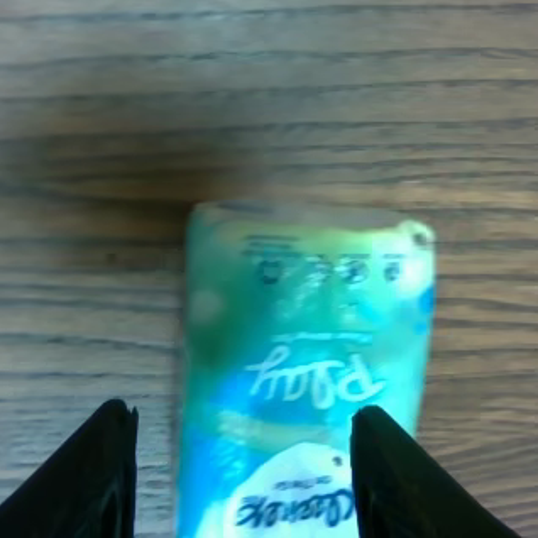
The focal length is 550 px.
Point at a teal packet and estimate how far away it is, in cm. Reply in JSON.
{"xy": [310, 274], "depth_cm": 10.6}
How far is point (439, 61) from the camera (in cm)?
13.2
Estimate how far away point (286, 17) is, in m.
0.125
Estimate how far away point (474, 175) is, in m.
0.139
